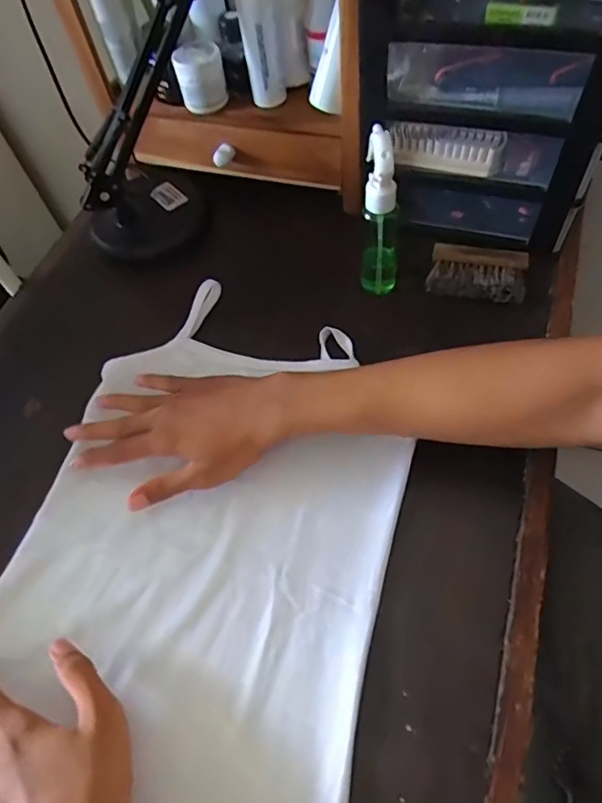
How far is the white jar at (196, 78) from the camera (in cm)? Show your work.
Opposite edges: (191, 42), (210, 114)
Physical size parallel to the image plane ≈ 8.0 cm
Apparent size = sqrt((210 - 191)^2 + (114 - 42)^2) = 74 px
Focal length ≈ 510 px
Distance from the camera = focal length * physical size / apparent size = 510 * 8.0 / 74 = 55.1 cm
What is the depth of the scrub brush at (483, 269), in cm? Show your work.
Opposite edges: (426, 277), (525, 288)
Physical size parallel to the image plane ≈ 10.1 cm
Apparent size = sqrt((525 - 426)^2 + (288 - 277)^2) = 100 px
Distance from the camera = focal length * physical size / apparent size = 510 * 10.1 / 100 = 51.5 cm
